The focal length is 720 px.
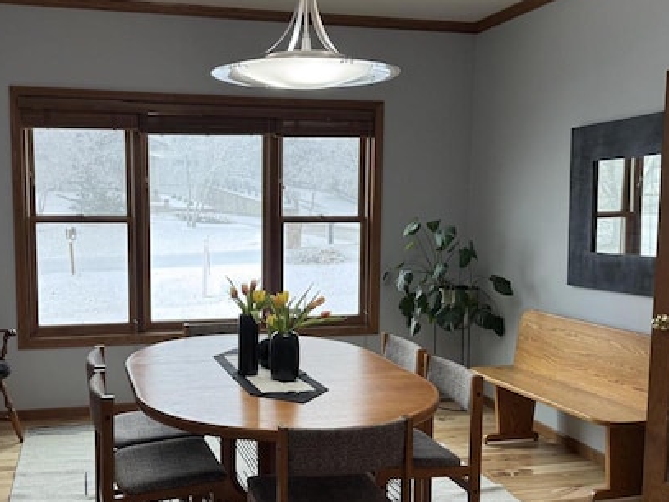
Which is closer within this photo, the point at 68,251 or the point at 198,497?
the point at 198,497

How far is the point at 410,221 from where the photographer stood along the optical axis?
17.5 ft

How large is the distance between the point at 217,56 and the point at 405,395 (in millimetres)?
2982

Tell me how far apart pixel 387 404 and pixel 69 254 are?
2.86m

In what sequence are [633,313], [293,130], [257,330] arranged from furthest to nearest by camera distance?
[293,130] > [633,313] > [257,330]

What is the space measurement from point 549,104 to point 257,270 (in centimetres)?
217

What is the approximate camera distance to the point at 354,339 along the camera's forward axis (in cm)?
526

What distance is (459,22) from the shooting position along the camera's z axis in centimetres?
529

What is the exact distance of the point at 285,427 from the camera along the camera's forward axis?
2.09 metres

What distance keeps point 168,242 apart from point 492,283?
2.28 meters

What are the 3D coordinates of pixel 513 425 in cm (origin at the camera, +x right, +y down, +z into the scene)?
(108, 106, 447)

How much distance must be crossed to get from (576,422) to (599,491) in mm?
776

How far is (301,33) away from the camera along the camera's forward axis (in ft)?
9.52

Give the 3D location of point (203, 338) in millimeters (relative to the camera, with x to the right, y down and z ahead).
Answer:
(-659, 436, 3551)

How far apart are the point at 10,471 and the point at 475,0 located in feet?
12.9

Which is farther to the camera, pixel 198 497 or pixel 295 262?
pixel 295 262

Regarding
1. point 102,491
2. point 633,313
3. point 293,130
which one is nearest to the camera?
point 102,491

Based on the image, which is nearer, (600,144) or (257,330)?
(257,330)

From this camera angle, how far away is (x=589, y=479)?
390 centimetres

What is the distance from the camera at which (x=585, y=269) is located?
4303 mm

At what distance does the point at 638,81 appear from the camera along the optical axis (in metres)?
3.96

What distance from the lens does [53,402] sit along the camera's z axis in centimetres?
456

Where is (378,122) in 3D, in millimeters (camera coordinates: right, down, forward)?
(306, -906, 5197)
